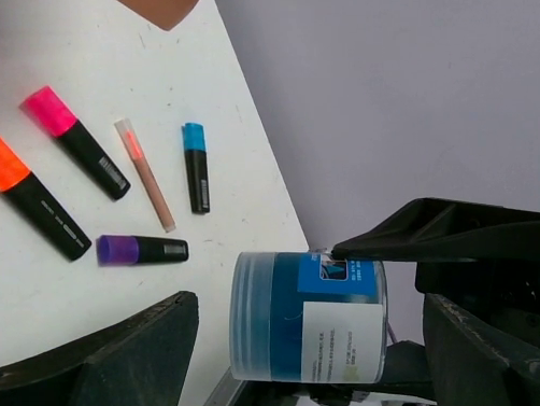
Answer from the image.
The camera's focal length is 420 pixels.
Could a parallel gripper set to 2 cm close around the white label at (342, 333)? no
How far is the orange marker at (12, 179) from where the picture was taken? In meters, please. roughly 0.302 m
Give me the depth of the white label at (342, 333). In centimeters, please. roughly 18.4 cm
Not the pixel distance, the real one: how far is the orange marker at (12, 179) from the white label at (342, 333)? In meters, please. roughly 0.275 m
